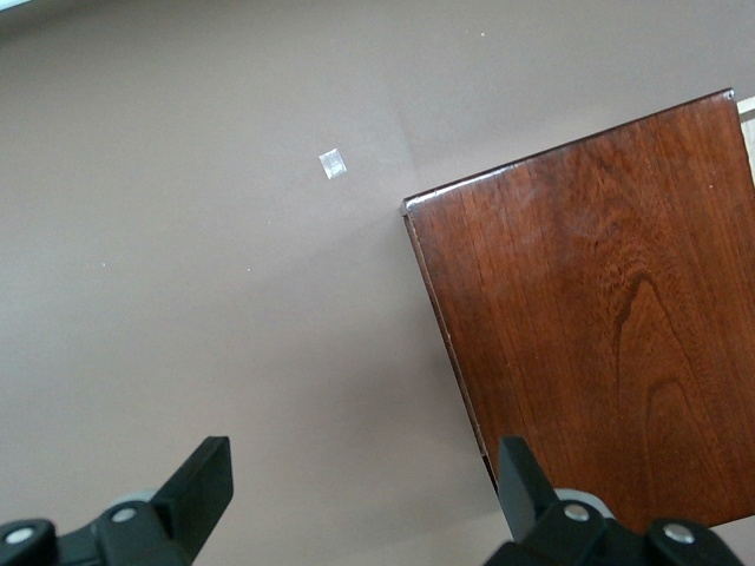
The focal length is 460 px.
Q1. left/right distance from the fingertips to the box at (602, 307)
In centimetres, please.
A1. 18.3 centimeters right

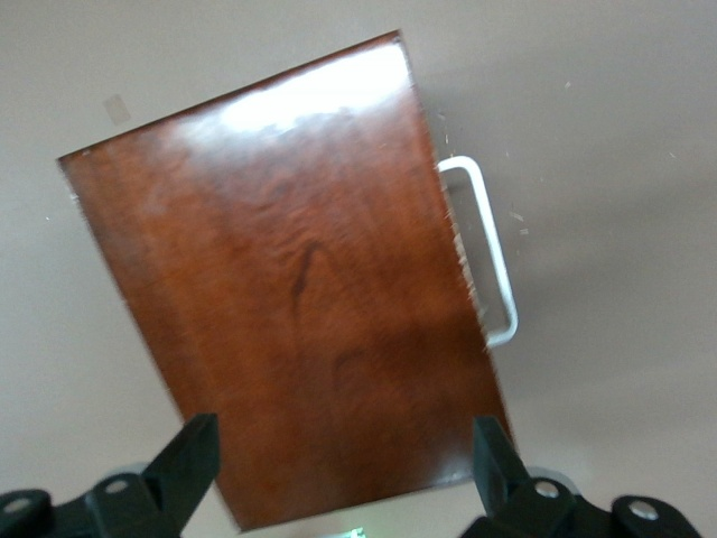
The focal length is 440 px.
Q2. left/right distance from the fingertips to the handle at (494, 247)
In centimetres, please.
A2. 16.7 centimeters right

